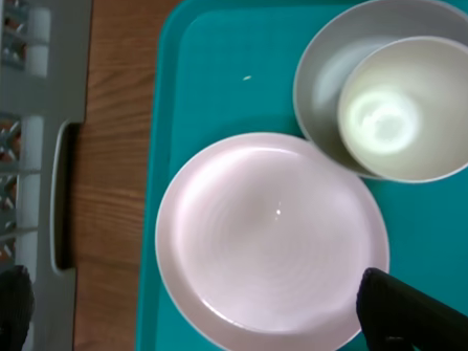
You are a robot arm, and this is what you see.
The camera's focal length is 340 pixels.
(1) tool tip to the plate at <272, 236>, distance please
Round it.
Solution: 21 centimetres
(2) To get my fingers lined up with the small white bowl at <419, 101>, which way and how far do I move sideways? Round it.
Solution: right by 16 centimetres
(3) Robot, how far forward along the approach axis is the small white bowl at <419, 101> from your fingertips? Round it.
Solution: 16 centimetres
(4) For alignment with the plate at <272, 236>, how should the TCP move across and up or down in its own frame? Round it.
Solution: right by 7 centimetres and down by 11 centimetres
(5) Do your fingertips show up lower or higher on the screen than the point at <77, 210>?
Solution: lower
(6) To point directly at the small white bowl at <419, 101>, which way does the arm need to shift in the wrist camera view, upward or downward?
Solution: up
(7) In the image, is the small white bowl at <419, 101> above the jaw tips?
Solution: yes
